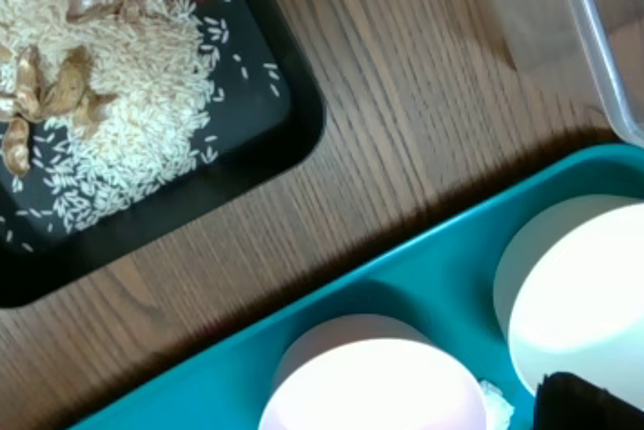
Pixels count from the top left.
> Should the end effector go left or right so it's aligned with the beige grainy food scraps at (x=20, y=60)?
Left.
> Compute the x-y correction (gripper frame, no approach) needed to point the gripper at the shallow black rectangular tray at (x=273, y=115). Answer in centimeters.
Right 0.9 centimeters and down 2.4 centimeters.
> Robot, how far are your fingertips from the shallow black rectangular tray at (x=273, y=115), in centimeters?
~20.8 centimeters.
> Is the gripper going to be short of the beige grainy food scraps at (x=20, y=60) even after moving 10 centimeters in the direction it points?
Yes.
